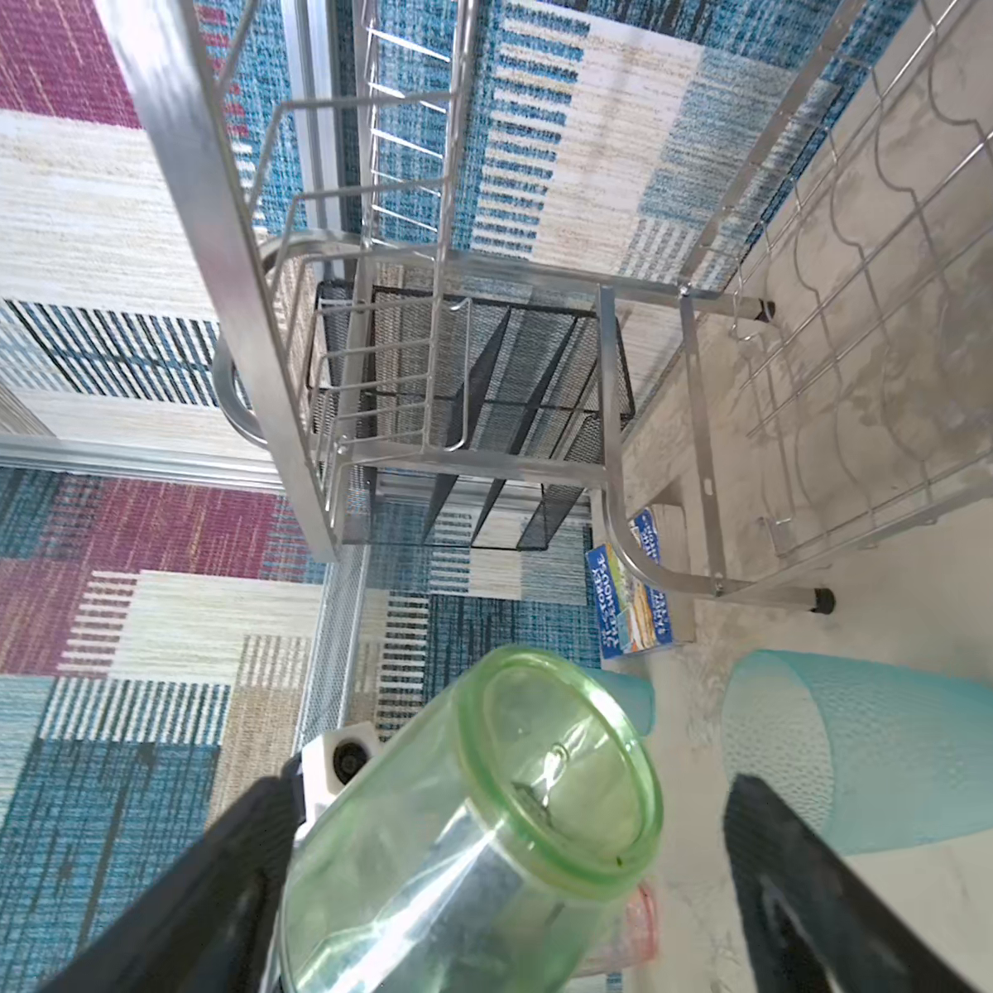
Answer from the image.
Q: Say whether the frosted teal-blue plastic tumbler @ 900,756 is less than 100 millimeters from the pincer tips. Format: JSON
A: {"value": false}
